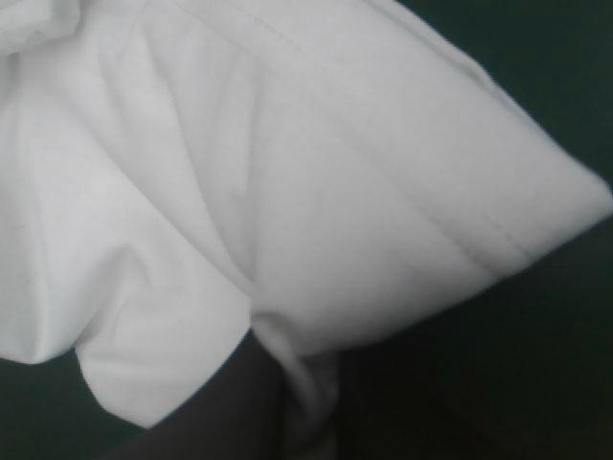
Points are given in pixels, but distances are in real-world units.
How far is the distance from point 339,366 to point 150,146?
0.300ft

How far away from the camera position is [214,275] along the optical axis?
0.464 feet

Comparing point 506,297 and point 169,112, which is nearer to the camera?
point 506,297

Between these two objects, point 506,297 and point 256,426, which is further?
point 506,297

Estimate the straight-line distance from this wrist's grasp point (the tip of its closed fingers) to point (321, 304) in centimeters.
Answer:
1.9

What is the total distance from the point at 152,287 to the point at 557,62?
0.127 meters

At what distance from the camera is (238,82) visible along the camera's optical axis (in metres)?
0.126

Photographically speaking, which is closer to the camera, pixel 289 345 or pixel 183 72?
pixel 289 345

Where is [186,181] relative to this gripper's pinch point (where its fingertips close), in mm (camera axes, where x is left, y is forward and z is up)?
(36, 17, 40)

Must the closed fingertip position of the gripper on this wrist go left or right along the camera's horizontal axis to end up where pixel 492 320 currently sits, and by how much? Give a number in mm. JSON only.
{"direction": "right", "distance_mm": 37}

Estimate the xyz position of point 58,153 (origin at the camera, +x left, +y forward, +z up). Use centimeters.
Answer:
(9.0, 17.4, 2.0)

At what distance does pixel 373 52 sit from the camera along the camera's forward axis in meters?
0.108

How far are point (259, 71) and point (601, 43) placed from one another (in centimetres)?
7.4

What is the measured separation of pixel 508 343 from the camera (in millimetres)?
96

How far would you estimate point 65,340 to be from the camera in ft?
0.575

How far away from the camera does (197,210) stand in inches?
5.41

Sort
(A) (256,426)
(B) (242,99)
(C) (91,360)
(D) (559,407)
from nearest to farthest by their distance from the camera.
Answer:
(A) (256,426), (D) (559,407), (B) (242,99), (C) (91,360)

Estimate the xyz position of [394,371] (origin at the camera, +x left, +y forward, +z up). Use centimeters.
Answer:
(-1.6, 8.5, -2.9)

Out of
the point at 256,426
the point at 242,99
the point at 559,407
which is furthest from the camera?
the point at 242,99

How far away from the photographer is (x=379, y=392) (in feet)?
0.256

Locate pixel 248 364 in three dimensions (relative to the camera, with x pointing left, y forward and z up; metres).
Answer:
(0.010, 0.086, -0.028)

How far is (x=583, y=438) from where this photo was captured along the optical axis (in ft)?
0.289

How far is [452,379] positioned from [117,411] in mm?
112

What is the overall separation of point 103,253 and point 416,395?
12.2cm

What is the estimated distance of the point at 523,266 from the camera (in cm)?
9.4

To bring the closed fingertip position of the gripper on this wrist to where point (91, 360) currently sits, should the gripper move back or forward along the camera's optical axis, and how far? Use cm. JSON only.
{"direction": "forward", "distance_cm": 4.1}
